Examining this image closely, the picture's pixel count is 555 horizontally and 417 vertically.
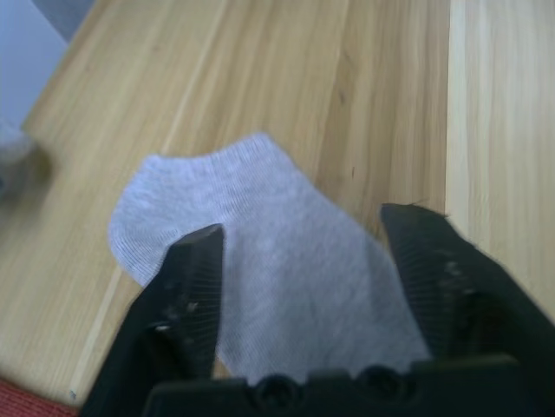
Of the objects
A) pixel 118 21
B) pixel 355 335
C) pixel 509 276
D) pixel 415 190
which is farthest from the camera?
pixel 118 21

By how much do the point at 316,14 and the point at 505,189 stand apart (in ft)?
0.476

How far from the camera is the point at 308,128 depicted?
0.575ft

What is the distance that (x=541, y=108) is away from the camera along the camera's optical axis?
0.162 metres

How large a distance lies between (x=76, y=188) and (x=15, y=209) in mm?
33

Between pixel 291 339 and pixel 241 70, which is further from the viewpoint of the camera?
pixel 241 70

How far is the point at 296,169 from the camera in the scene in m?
0.162

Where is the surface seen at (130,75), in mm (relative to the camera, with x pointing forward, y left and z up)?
(205, 88, 81)

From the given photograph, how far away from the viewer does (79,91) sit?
20.3 cm

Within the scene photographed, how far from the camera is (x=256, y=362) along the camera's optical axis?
11.4 cm

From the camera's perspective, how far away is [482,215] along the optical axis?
0.148m

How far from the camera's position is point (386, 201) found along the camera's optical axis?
15.3cm

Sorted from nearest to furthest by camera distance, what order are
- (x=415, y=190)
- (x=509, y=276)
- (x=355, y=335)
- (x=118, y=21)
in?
(x=509, y=276), (x=355, y=335), (x=415, y=190), (x=118, y=21)

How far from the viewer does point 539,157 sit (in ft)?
0.503

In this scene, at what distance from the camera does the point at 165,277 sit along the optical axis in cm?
7.5

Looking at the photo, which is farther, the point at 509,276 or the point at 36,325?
the point at 36,325

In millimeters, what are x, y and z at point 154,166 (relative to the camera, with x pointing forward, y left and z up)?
(174, 62, 22)

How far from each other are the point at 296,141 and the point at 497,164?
0.094 metres

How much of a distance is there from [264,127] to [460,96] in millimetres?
101

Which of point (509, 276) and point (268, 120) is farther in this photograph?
point (268, 120)

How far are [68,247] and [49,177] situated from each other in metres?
0.045

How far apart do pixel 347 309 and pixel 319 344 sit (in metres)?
0.015

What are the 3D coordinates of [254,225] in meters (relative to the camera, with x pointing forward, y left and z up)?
(0.146, 0.010, -0.007)
